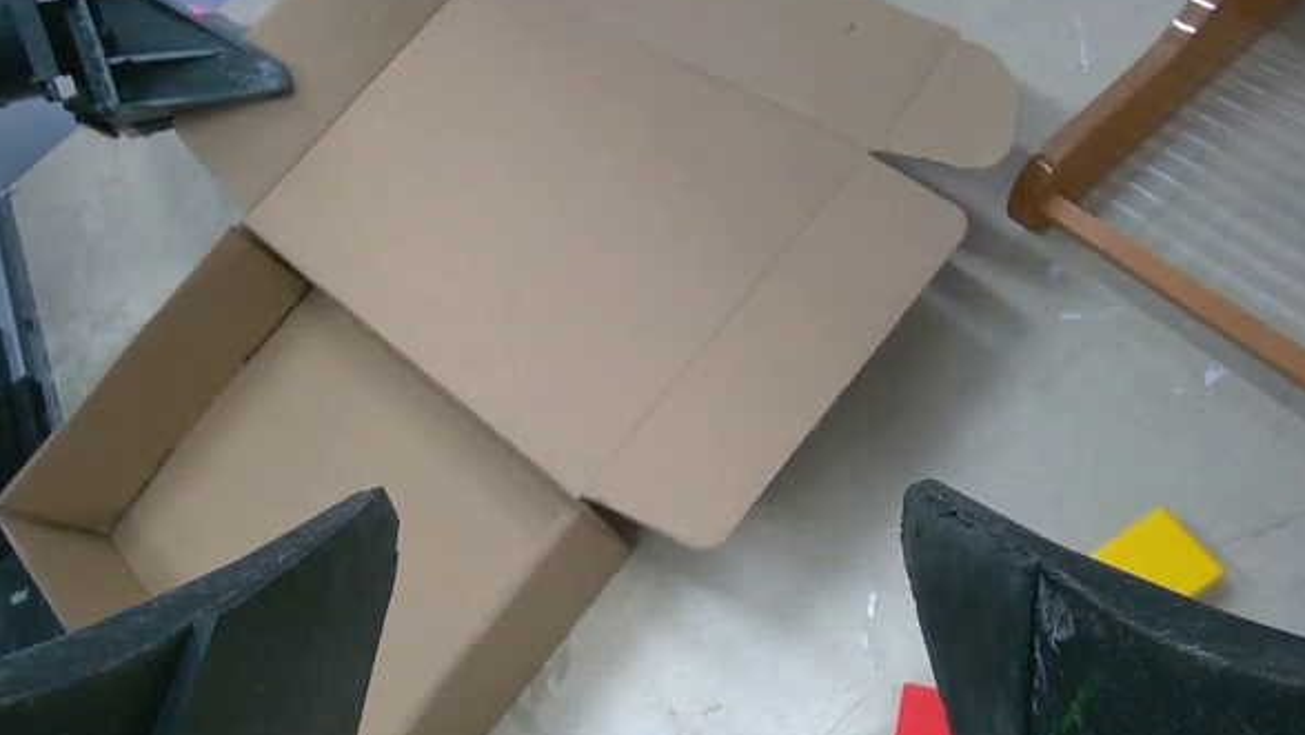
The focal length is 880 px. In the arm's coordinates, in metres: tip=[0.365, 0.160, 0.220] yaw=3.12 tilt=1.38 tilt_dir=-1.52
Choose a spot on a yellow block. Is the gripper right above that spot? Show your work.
Yellow block: at (1152, 549)
Where the gripper would land: (846, 685)
Error right in the image ≈ 0.109 m
Error up in the image ≈ 0.034 m
Image right, in the arm's axes = (cos(yaw), sin(yaw)) = (cos(3.12), sin(3.12)) = (-1.000, 0.022)
Image up, in the arm's axes = (-sin(yaw), cos(yaw)) = (-0.022, -1.000)
Move = error right × image right + error up × image up = 0.109 × (-1.000, 0.022) + 0.034 × (-0.022, -1.000) = (-0.110, -0.032) m
Target = tip + move = (0.365, 0.160) + (-0.110, -0.032) = (0.255, 0.128) m
Distance to move = √((-0.110)² + (-0.032)²) = 0.115 m
Lined up (within 0.02 m)? 0.115 ≥ 0.02, so no
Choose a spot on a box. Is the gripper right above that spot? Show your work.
Box: at (575, 249)
Where the gripper would land: (846, 685)
Error right in the image ≈ -0.087 m
Error up in the image ≈ 0.176 m
Image right, in the arm's axes = (cos(yaw), sin(yaw)) = (cos(3.12), sin(3.12)) = (-1.000, 0.022)
Image up, in the arm's axes = (-sin(yaw), cos(yaw)) = (-0.022, -1.000)
Move = error right × image right + error up × image up = -0.087 × (-1.000, 0.022) + 0.176 × (-0.022, -1.000) = (0.083, -0.178) m
Target = tip + move = (0.365, 0.160) + (0.083, -0.178) = (0.448, -0.018) m
Distance to move = √(0.083² + (-0.178)²) = 0.196 m
Lined up (within 0.02 m)? 0.196 ≥ 0.02, so no
